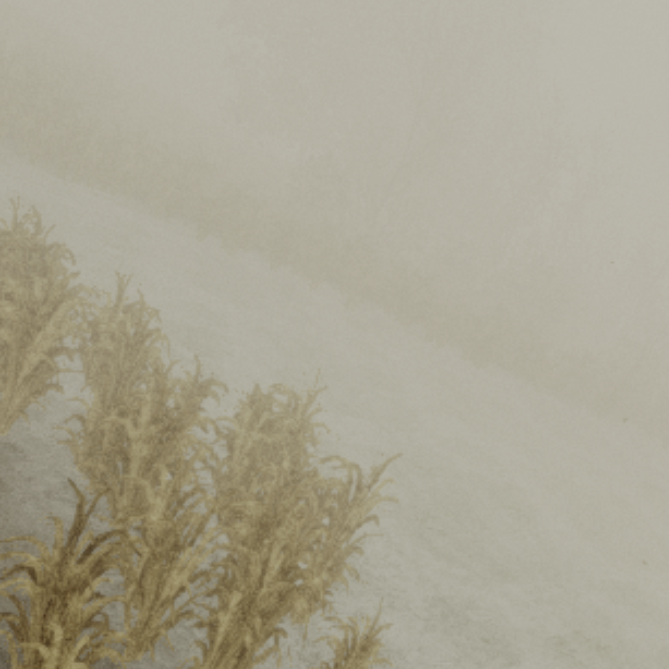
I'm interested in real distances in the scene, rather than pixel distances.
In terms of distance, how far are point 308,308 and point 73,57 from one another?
66.6ft

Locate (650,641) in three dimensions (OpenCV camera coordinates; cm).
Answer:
(562, 543, 1106)

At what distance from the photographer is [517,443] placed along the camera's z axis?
60.5ft

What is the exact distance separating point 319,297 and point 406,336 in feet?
10.3

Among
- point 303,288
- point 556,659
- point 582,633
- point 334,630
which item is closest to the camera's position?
point 334,630

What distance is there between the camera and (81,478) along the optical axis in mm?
8705

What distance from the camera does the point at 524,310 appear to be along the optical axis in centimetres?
3403

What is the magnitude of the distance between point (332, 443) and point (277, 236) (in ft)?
36.0

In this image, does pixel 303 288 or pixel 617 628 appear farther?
pixel 303 288

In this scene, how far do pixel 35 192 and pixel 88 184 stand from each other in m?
2.76

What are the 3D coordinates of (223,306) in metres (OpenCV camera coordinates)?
(-2.59, -0.53, 17.87)

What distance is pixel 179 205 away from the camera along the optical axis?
24.4 m

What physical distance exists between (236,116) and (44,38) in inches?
369

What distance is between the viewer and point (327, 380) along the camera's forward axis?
16311 mm

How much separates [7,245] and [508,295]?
25551 mm

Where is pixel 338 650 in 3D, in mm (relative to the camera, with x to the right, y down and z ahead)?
(32, 2954, 6152)

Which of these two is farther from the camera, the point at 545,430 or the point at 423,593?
the point at 545,430

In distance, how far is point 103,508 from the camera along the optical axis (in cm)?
830

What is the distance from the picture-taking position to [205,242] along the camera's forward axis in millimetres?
22682

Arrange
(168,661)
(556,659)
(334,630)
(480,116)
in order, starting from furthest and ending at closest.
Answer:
(480,116) → (556,659) → (334,630) → (168,661)

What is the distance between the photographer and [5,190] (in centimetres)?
1843
